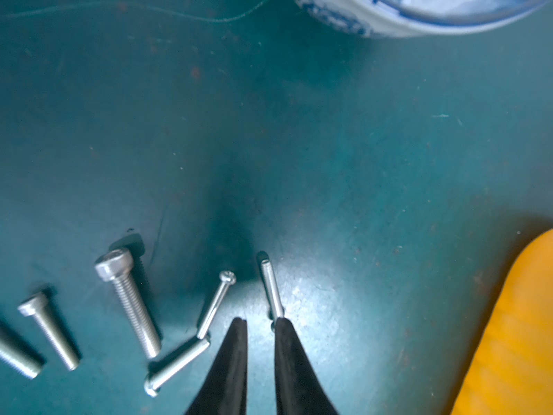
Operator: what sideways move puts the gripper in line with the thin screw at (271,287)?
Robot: Centering the tool tip on the thin screw at (271,287) calls for a sideways translation of 0.4 cm to the right.
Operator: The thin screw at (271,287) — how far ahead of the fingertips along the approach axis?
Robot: The thin screw at (271,287) lies ahead of the gripper tips, along the gripper axis, by 2.0 cm.
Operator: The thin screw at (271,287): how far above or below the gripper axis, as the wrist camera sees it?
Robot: Measured in the wrist cam image, the thin screw at (271,287)'s vertical distance from the end effector's aim line is 0.3 cm up.
